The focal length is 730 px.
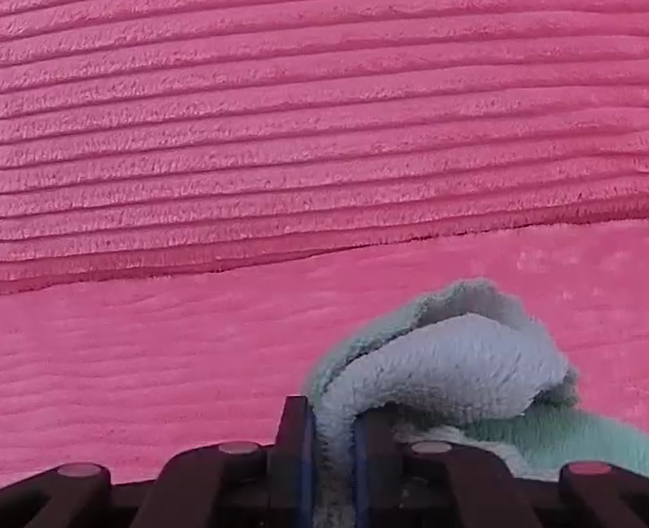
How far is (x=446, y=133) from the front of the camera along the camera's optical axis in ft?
1.64

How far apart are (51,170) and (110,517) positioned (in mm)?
474

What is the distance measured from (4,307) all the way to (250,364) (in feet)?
0.80

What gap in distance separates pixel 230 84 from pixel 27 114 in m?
0.16

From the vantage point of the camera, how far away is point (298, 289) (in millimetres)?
487

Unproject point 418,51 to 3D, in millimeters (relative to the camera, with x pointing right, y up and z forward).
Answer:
(65, 147, 487)

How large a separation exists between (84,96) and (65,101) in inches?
0.59

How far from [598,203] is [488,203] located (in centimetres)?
8.8

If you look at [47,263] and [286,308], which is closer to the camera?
[286,308]

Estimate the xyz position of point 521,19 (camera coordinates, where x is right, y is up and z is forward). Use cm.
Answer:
(13.9, 17.3, 48.2)

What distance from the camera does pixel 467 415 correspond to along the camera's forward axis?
14.4cm

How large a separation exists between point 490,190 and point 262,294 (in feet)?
0.59

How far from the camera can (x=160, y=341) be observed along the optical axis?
438 millimetres

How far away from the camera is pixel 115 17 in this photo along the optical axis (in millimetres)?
482

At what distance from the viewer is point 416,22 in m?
0.48

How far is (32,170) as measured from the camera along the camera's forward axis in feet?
1.69

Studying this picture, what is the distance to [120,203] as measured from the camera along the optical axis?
0.52 m

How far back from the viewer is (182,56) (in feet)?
1.60

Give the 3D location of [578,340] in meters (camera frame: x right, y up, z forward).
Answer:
(0.137, -0.042, 0.377)
